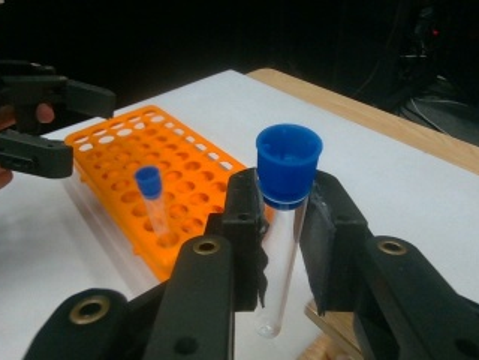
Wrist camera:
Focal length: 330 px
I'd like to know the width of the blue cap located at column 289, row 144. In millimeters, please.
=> 13 millimeters.
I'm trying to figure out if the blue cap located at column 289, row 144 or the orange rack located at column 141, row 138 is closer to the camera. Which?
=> The blue cap.
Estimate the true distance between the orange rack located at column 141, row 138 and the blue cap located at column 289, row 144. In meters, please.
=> 0.326 meters.
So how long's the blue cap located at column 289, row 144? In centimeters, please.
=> 2.0 centimeters.
